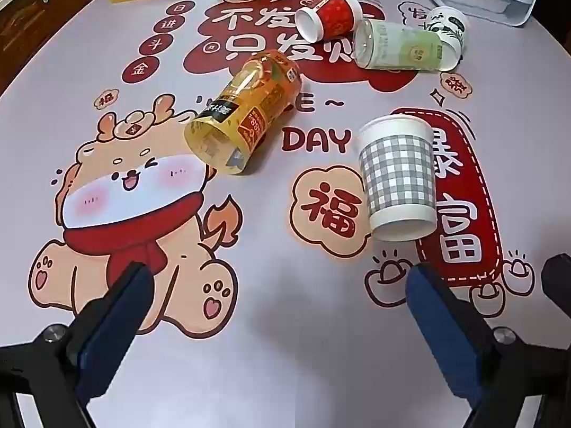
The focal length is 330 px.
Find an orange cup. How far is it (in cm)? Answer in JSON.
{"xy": [247, 112], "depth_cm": 27.3}
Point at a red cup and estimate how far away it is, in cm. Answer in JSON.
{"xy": [328, 16], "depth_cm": 39.4}
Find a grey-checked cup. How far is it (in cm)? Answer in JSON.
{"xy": [397, 178], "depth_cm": 22.7}
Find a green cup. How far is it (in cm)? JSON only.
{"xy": [403, 47], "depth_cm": 34.9}
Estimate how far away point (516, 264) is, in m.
0.234
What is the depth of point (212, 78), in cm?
39.0
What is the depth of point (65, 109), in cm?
37.6
